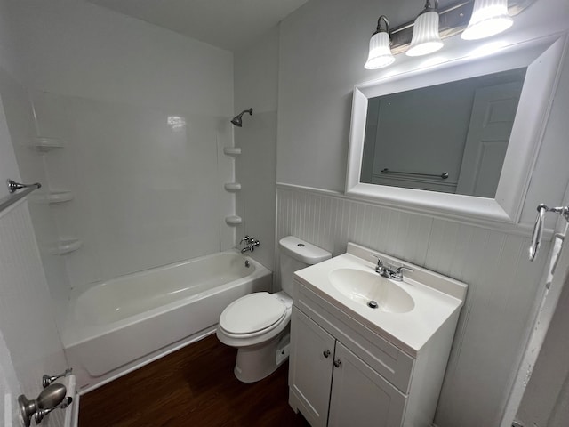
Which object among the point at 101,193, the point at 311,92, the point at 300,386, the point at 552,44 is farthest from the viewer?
the point at 101,193

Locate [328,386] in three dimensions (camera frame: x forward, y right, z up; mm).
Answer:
(1039, 201, -788)

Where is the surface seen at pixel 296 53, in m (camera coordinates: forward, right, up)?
(1.57, 0.08, 1.10)

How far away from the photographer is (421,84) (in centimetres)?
101

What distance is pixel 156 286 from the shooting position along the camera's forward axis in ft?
6.92

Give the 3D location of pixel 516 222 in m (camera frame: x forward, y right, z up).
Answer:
(0.81, 0.83, -0.03)

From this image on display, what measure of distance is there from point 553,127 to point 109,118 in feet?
8.06

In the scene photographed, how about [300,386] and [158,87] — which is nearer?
[300,386]

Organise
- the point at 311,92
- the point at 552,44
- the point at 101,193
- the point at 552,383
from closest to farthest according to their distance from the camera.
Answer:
the point at 552,383, the point at 552,44, the point at 311,92, the point at 101,193

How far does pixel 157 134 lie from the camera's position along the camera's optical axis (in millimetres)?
1970

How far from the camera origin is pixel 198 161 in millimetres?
2217

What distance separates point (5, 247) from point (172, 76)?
6.02 feet

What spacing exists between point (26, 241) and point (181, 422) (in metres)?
1.18

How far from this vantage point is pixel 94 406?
1306 mm

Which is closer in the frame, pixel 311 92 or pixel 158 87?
pixel 311 92

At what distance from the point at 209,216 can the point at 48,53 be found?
1585 millimetres

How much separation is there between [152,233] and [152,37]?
160 centimetres

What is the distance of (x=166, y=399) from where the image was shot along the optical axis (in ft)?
4.44

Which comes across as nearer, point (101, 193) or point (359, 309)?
point (359, 309)

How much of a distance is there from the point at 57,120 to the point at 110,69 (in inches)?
20.6

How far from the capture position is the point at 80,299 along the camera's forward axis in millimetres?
1674

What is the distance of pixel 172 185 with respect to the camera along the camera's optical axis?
212 cm

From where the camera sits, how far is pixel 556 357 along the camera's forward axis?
291 mm
